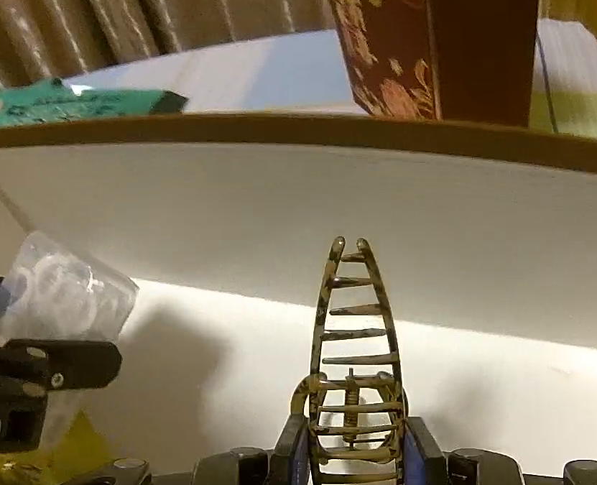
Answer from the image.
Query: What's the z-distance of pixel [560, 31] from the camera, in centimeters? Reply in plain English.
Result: The range from the camera to pixel [560, 31] is 37.6 cm.
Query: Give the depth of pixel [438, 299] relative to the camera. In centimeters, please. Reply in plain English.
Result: From the lens, pixel [438, 299] is about 21.4 cm away.
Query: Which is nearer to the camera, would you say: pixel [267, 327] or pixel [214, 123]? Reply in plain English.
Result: In the comparison between pixel [267, 327] and pixel [214, 123], the closer to the camera is pixel [214, 123].
